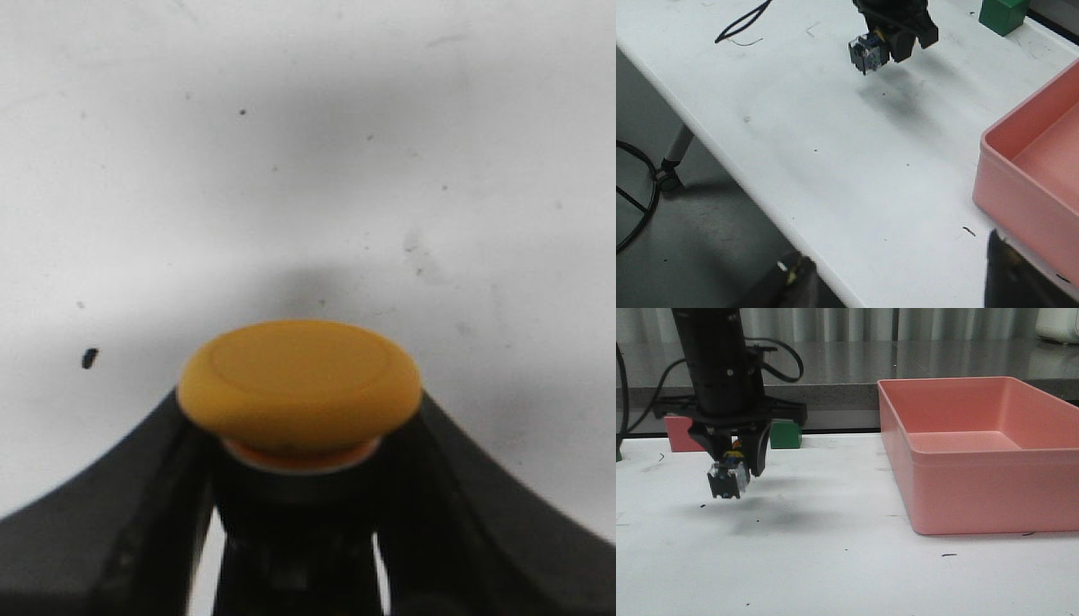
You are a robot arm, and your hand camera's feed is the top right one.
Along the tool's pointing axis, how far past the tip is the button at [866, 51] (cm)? 40.5 cm
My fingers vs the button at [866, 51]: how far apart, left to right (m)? left 0.032 m
